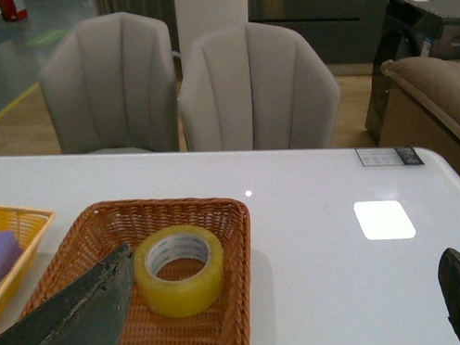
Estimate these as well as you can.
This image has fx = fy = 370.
Prompt: Is the gripper to the left of the tape near (x=179, y=269) in the image? True or false?
Response: false

Prompt: How far ahead of your fingertips is the tape near (x=179, y=269), counting only the way the gripper faces (cm)?
Response: 30.6 centimetres

